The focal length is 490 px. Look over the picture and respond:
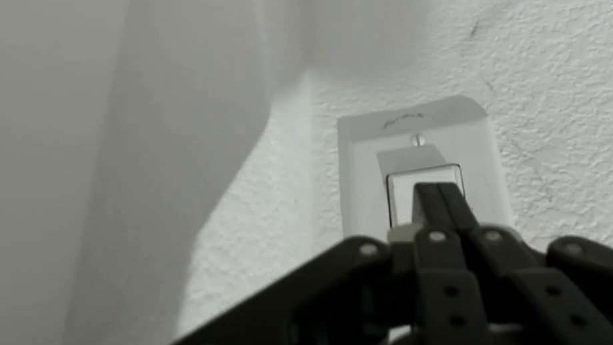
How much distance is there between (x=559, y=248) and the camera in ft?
0.383

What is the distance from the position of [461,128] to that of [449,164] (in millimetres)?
20

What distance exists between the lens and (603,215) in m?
0.186

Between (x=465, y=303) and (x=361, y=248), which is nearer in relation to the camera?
(x=465, y=303)

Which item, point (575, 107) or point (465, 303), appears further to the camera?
point (575, 107)

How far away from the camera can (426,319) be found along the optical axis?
88mm

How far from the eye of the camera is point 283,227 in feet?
0.670

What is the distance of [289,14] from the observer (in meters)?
0.268

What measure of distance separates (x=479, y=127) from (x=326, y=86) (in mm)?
83

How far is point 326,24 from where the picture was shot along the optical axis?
27.6 cm

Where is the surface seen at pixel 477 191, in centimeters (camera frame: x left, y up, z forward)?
(-7.4, -0.8, 20.6)

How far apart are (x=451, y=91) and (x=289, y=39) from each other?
90 millimetres

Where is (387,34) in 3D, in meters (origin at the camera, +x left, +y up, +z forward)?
(-0.044, 0.074, 0.259)

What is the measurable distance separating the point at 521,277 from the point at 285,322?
0.163 ft

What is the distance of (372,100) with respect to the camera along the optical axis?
0.246 metres

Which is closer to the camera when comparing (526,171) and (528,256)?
(528,256)

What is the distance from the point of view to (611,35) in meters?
0.215

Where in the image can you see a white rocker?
(403, 194)
